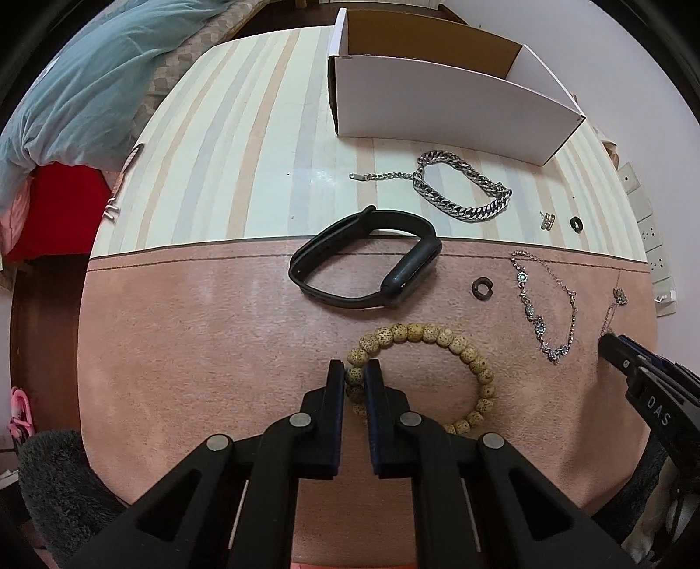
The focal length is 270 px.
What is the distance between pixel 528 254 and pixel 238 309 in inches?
7.42

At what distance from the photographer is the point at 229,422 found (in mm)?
130

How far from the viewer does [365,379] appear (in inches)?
4.27

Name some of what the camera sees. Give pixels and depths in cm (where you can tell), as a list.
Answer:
- open white box (446, 101): 12.9 cm
- black fitness band (368, 263)
- dark ring (481, 289)
- chunky silver chain (464, 193)
- tan beaded bracelet (442, 335)
- blue blanket (88, 75)

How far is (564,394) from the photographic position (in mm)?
132

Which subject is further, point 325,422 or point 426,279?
point 426,279

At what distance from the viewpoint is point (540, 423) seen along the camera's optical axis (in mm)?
128

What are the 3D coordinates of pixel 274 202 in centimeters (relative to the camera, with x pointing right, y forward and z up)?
(-4.9, 15.9, 6.0)

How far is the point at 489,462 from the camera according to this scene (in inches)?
2.25

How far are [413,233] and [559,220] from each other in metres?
0.136

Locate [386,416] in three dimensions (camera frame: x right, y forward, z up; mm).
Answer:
(12, 83, -40)

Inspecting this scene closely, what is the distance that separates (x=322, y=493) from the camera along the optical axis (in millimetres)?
122

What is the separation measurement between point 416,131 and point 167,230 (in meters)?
0.191

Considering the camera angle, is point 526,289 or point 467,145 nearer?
point 526,289

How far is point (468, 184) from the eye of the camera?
16.3 cm

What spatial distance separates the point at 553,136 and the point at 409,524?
0.936 feet

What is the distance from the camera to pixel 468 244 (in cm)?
15.3

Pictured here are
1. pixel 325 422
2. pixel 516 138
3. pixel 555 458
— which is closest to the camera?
pixel 325 422
